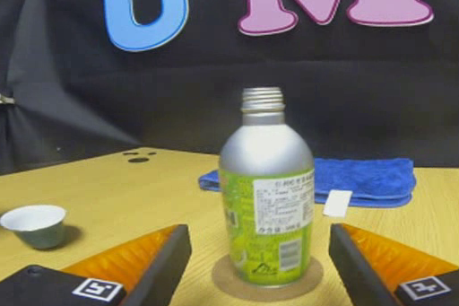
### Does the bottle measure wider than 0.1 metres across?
No.

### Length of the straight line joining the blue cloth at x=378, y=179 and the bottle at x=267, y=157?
0.299 metres.

